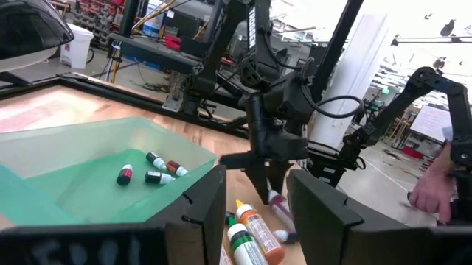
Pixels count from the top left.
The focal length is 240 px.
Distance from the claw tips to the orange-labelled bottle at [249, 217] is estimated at 22 cm.
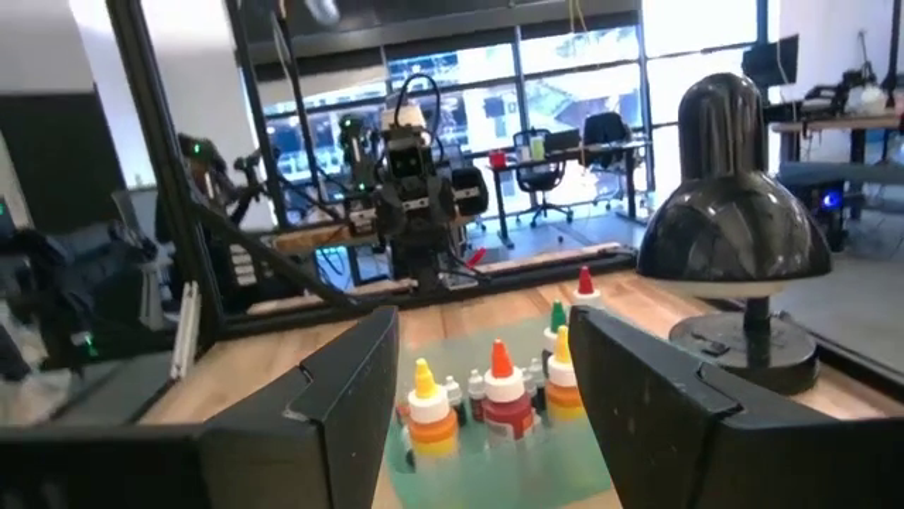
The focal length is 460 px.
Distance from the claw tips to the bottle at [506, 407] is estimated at 23 cm.
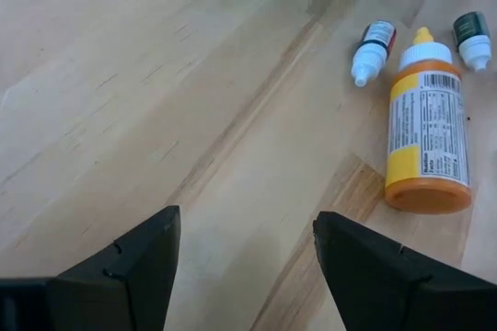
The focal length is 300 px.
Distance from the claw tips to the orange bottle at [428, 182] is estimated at 9 cm.
